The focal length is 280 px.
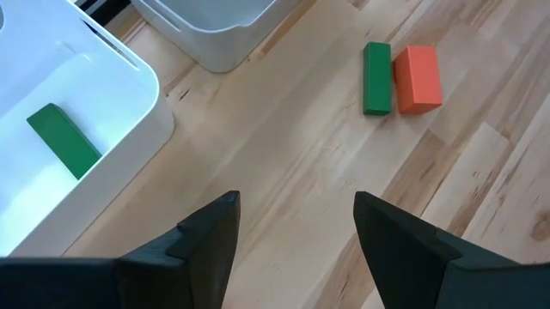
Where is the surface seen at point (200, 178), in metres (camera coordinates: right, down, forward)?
(-0.069, 0.019, 0.250)

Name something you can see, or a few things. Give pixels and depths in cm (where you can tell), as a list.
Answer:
- green block (63,140): 23.5 cm
- white tray (129,63)

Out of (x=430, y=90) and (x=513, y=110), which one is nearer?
(x=430, y=90)

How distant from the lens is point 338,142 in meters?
0.270

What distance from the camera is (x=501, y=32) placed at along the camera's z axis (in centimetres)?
31.6

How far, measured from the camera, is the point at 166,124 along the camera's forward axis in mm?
228

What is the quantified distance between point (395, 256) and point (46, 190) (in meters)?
0.280

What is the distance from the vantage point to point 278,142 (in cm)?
26.4

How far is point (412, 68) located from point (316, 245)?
0.629 feet

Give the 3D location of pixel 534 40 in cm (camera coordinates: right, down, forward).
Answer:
(29.8, -13.4, 31.9)

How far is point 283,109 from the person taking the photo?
0.270m

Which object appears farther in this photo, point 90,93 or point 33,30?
point 90,93

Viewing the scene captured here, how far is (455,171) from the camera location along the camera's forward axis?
0.278m

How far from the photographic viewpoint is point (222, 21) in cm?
28.1

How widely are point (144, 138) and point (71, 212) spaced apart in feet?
0.223

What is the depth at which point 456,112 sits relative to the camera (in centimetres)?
29.1

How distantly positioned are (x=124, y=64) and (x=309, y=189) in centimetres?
19.9

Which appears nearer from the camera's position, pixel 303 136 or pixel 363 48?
pixel 303 136
